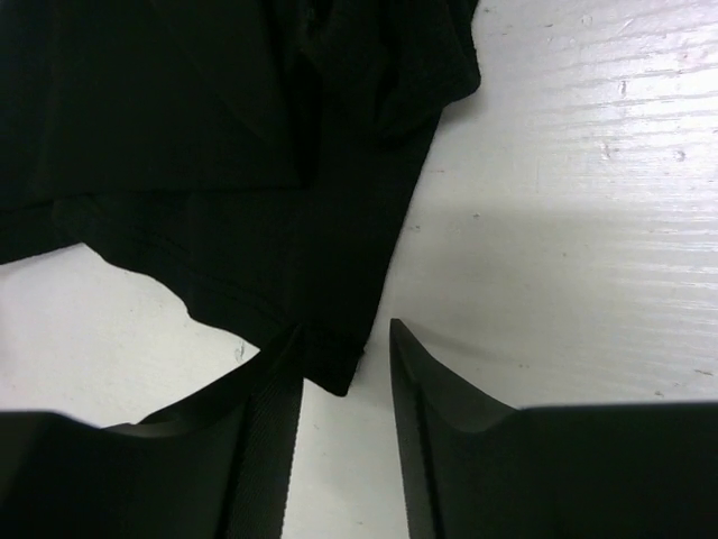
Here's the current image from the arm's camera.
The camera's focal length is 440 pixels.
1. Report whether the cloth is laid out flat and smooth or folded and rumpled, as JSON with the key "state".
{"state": "folded and rumpled"}
2. Between the black fabric located at (x=226, y=168) and the spot at (x=481, y=193), what's the distance?
9.1 cm.
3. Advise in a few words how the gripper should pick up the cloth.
Pinch a corner and lift gently
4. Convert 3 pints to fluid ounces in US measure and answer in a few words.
48 US fluid ounces
5. what is distance between the spot at (x=178, y=227) and the spot at (x=628, y=26)
16.6 cm.
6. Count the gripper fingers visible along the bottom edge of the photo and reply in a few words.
Two fingers
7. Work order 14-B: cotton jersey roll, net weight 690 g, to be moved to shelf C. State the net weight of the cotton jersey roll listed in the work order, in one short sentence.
The cotton jersey roll has a net weight of 690 g.
